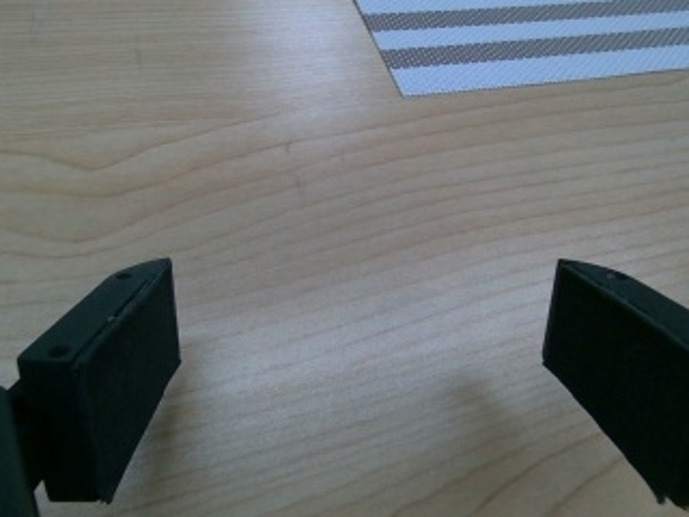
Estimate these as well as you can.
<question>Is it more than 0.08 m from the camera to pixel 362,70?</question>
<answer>Yes.</answer>
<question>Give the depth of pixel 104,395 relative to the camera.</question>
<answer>Approximately 0.063 m.</answer>
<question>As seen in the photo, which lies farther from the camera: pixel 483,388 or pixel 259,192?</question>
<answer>Pixel 259,192.</answer>
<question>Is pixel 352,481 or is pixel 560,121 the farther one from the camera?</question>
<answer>Pixel 560,121.</answer>
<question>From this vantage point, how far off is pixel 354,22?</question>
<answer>Approximately 0.183 m.</answer>
